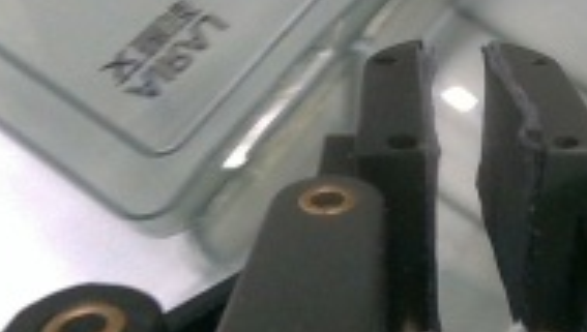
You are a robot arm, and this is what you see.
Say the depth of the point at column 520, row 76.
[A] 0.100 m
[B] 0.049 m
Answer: [A] 0.100 m
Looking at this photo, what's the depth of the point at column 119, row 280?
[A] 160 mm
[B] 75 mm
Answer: [A] 160 mm
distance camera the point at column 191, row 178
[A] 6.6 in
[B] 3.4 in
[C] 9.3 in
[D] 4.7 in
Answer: [A] 6.6 in
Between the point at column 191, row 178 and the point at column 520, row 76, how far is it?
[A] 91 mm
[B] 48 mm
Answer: [A] 91 mm
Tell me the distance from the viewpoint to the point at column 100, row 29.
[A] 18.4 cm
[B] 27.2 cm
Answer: [A] 18.4 cm
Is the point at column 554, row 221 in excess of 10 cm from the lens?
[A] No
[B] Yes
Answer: [A] No
